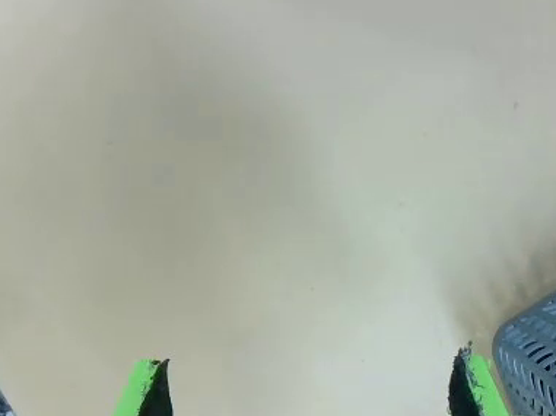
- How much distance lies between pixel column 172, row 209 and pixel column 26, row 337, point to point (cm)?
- 13.3 cm
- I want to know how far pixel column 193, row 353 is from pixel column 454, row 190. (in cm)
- 18.9 cm
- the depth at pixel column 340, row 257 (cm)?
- 31.2 cm
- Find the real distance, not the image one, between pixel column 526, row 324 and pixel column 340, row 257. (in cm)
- 12.3 cm
